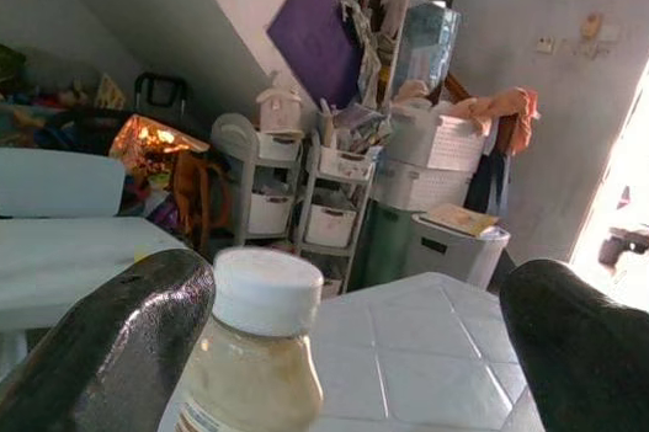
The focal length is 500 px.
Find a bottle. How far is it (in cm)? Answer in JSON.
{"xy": [250, 387], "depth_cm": 16.6}
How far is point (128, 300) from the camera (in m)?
0.073
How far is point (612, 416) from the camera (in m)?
0.069
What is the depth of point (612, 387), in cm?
7.0
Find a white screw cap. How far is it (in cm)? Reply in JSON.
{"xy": [269, 289], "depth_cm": 15.9}
